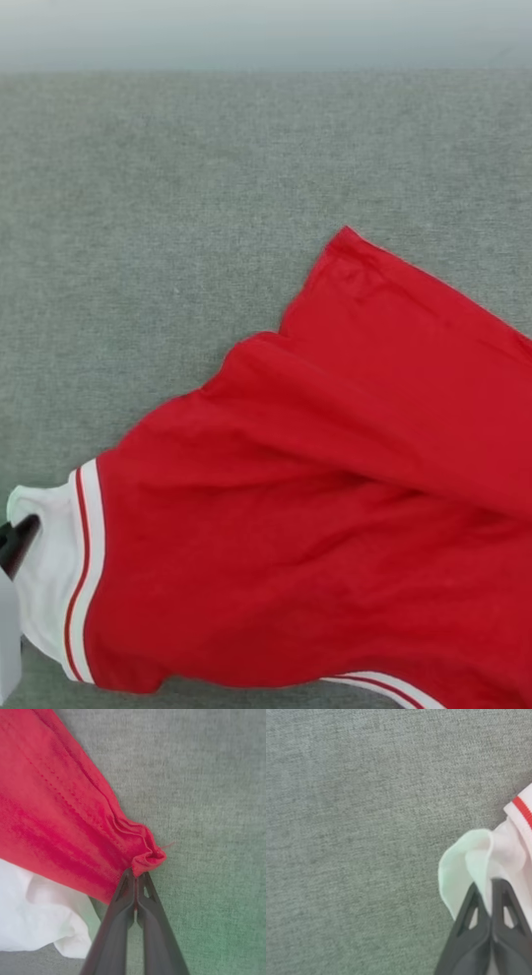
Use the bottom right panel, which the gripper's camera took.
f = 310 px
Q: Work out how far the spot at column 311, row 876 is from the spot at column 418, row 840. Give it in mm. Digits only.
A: 49
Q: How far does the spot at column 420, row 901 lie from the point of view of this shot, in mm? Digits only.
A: 143
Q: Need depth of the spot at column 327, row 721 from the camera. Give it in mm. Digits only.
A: 166
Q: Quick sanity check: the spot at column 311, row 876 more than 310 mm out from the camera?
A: no
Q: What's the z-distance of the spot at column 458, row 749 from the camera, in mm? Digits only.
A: 150
